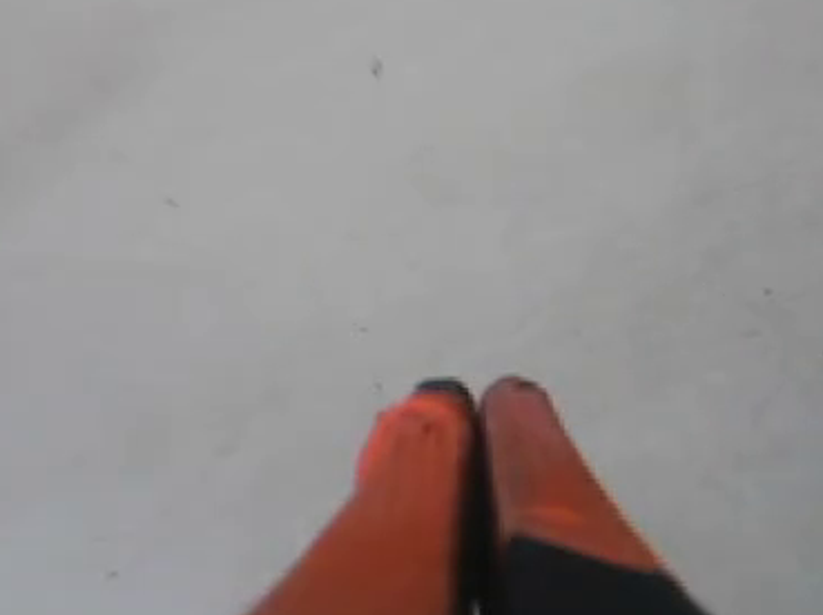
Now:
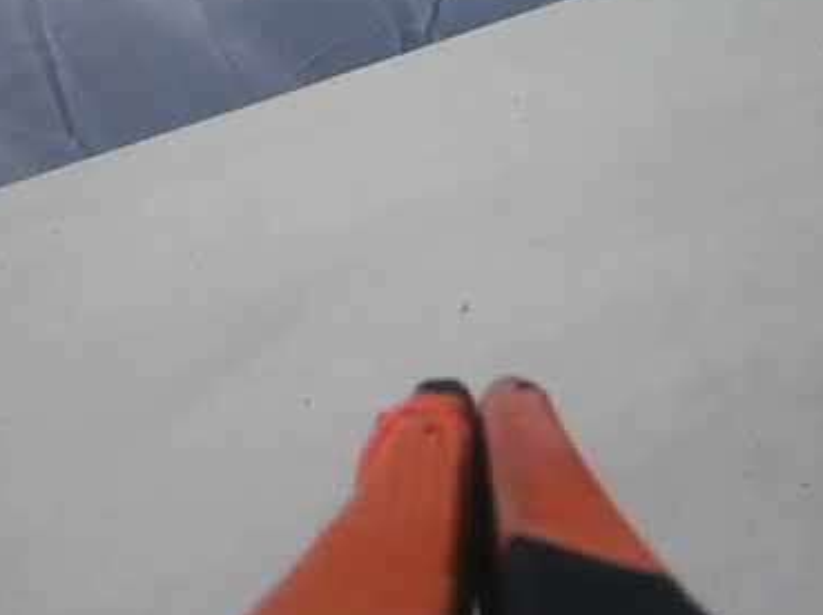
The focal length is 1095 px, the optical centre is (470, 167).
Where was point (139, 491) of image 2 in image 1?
out of view
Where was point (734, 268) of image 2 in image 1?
[740, 32]
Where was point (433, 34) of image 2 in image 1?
out of view
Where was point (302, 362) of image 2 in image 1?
[156, 138]
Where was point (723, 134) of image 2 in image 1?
out of view
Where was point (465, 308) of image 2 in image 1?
[379, 70]
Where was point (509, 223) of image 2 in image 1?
out of view
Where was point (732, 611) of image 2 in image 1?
[734, 522]
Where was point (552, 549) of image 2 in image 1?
on the gripper
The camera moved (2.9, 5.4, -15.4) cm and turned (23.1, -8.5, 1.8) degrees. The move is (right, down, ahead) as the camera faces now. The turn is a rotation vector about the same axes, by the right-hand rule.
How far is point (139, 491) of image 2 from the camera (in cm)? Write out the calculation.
Match in image 1: out of view, so can't triangulate
Depth ≈ 48.4 cm
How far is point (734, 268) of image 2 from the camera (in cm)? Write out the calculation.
Match in image 1: (740, 32)
Lens distortion: small
Corrected for the turn = (740, 32) rotated by (-23.1, 8.5, -1.8) degrees = (937, 476)
Disparity in y = 476 − 268 = 208 px
Pixels from centre = 476 − 167 = 309 px
Depth = (focal length × move down − pixels from centre × move ahead) / disparity = (1095 × 5.4 − 309 × (-15.4)) / 208 = (5913 − (-4758.6)) / 208 = 10671.6 / 208 = 51.3 cm
